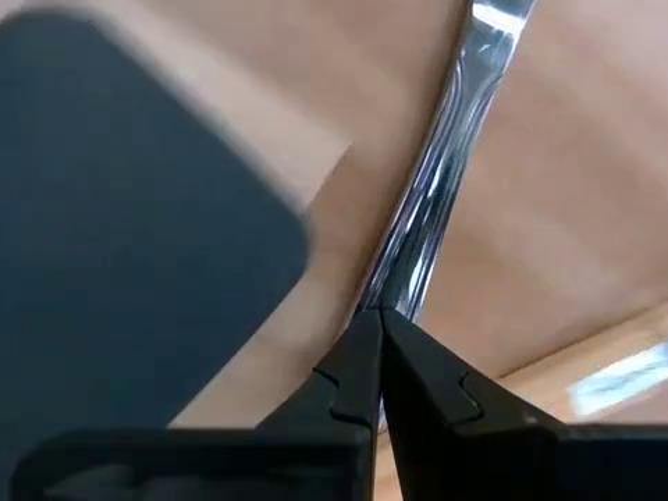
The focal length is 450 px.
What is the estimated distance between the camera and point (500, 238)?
10.2cm

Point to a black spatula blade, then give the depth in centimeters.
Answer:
(70, 238), 8.6 centimeters

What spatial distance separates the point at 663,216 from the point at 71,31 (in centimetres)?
13.2

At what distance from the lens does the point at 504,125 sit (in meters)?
0.094

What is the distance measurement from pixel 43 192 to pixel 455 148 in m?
0.082

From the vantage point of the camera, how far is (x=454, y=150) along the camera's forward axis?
0.095 meters

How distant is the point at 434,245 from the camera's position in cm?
10.1

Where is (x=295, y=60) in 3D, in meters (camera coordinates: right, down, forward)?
(-0.007, -0.037, 0.088)

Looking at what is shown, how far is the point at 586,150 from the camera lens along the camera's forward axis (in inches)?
3.86

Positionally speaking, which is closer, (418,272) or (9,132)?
(9,132)

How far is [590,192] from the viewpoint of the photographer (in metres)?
0.101

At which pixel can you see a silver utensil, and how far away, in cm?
[436, 166], 9.6 cm

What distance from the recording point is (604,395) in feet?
0.386

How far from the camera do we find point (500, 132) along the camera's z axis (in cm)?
9.5

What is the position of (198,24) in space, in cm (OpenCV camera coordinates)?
(-2.6, -4.3, 8.5)
